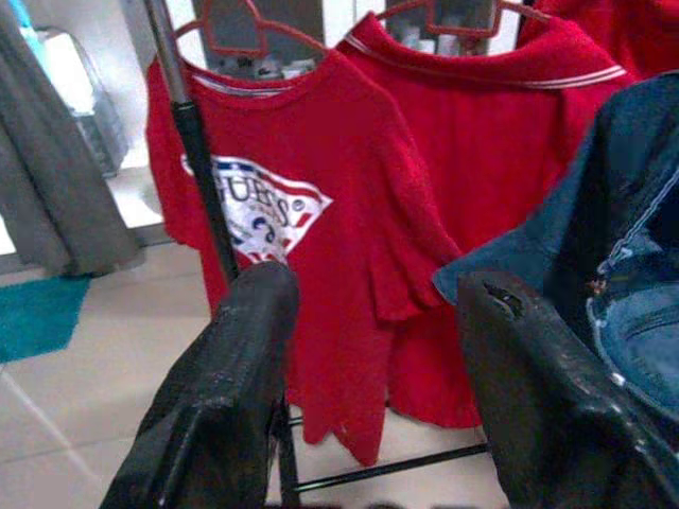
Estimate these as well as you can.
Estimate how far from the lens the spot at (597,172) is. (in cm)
The depth is 32.6 cm.
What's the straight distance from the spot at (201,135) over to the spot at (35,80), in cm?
About 81.0 cm.
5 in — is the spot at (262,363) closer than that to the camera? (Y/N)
Y.
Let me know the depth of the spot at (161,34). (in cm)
The camera is 38.5 cm from the spot at (161,34).
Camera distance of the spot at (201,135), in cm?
It's roughly 45.6 cm from the lens.
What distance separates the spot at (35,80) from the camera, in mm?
Looks like 980 mm.
